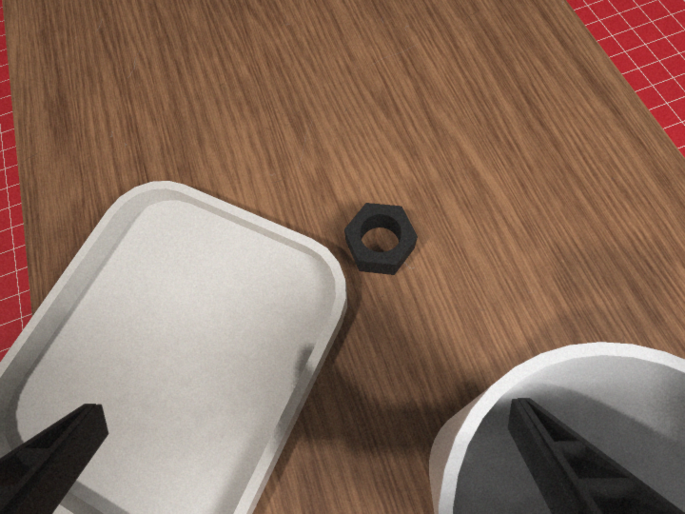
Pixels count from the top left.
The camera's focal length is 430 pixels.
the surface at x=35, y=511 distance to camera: 8.9cm
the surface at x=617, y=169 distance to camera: 23.8cm
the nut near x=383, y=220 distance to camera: 22.5cm
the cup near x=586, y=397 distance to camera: 13.7cm
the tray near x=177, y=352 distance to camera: 21.4cm
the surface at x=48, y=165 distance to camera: 26.1cm
